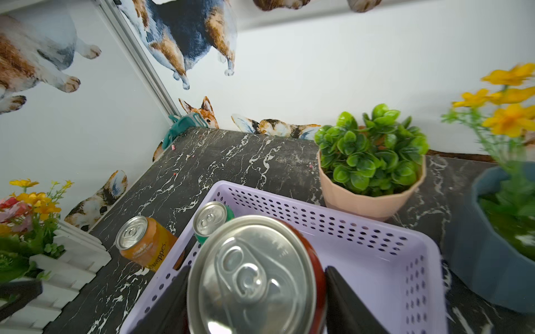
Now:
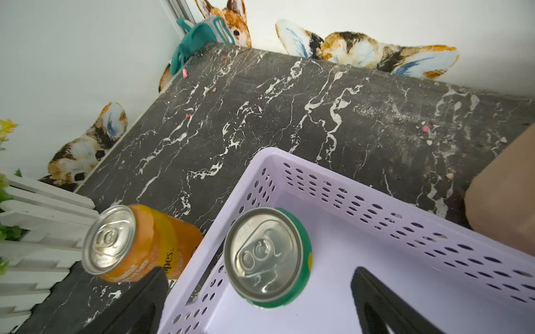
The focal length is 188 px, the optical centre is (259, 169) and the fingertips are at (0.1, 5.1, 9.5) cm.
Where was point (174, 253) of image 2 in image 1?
[166, 245]
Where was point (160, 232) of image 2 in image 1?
[159, 232]
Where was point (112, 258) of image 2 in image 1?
[133, 241]
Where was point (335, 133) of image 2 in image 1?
[265, 173]
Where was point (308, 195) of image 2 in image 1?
[248, 209]
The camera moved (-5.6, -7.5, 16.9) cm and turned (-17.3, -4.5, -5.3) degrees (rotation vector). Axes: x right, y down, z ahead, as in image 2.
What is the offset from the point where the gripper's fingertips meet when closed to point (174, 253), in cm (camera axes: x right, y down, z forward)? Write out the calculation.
In image 1: (166, 245)
Lens distortion: small
Corrected for the turn = (166, 245) rotated by (17.3, 4.5, 5.3) degrees = (185, 176)
Parallax in y = 176 − 253 = -77 px
Pixels from centre = 176 − 169 = 7 px
Depth = (focal length × move down − pixels from centre × move ahead) ÷ parallax = (188 × (-7.5) − 7 × 16.9) ÷ (-77) = (-1410 − 118.3) ÷ (-77) = -1528.3 ÷ (-77) = 19.8 cm
Right of the camera ≈ -9.1 cm
Down from the camera ≈ 8.3 cm
From the fingertips = (right, down, depth) − fingertips = (-9.1, 8.3, 19.8) − (0.1, 5.1, 9.5) = (-9.2, 3.2, 10.3) cm
If I closed now, would that point be between the fingertips? no
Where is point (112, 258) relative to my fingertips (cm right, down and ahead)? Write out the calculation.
In image 1: (133, 241)
Lens distortion: small
Corrected for the turn = (133, 241) rotated by (17.3, 4.5, 5.3) degrees = (157, 169)
Parallax in y = 169 − 258 = -89 px
Pixels from centre = 169 − 169 = 0 px
Depth = (focal length × move down − pixels from centre × move ahead) ÷ parallax = (188 × (-7.5) − 0 × 16.9) ÷ (-89) = (-1410 − 0) ÷ (-89) = -1410 ÷ (-89) = 15.8 cm
Right of the camera ≈ -12.4 cm
Down from the camera ≈ 7.0 cm
From the fingertips = (right, down, depth) − fingertips = (-12.4, 7.0, 15.8) − (0.1, 5.1, 9.5) = (-12.5, 1.9, 6.3) cm
If I closed now, would that point be between the fingertips? no
